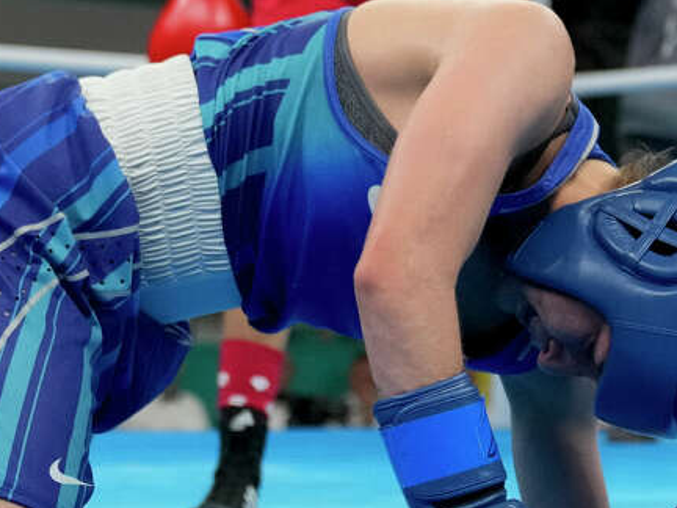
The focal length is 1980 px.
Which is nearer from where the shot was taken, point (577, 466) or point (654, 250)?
point (654, 250)

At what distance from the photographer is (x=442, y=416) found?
135 cm

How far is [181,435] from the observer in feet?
12.4

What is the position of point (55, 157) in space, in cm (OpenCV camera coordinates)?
(-22, -8, 155)

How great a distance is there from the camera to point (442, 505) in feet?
4.49

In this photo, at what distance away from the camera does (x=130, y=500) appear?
8.65 feet

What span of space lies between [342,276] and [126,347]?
22 cm

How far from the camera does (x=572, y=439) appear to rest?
1.73 m

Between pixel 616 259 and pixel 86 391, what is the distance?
427 millimetres

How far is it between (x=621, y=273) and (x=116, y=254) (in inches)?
15.9

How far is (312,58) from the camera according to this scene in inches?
60.5

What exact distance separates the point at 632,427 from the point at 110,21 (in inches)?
262

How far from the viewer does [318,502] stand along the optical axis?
8.77ft

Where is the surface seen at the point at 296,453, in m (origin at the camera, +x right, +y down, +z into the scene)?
(-0.07, 0.34, 3.46)

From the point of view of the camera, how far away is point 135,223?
5.14 feet

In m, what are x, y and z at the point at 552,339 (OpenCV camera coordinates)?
(0.16, 0.06, 1.51)

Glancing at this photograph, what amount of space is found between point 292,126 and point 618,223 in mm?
261

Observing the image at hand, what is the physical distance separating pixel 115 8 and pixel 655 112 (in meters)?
4.04

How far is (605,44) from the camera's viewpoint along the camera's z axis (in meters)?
7.69

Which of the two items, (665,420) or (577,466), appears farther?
(577,466)

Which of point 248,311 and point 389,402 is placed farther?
point 248,311
